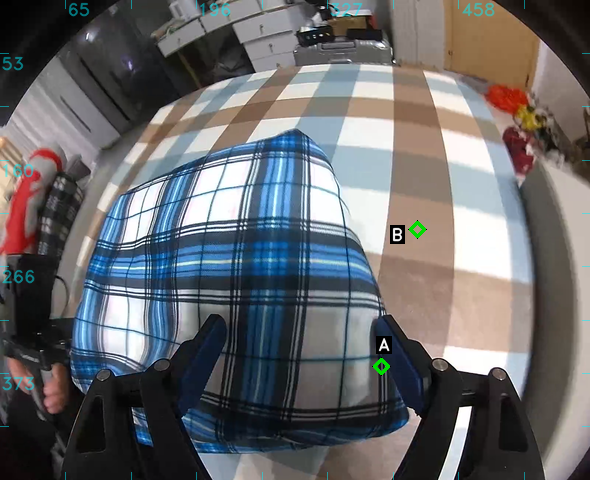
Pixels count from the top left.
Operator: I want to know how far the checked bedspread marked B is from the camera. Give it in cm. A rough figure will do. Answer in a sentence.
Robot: The distance between the camera and the checked bedspread marked B comes out to 17 cm.
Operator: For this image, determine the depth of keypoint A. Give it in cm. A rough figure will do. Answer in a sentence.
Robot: Looking through the camera, keypoint A is about 10 cm away.
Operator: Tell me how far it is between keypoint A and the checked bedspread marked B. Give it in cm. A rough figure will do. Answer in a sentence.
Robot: The Euclidean distance from keypoint A to the checked bedspread marked B measures 12 cm.
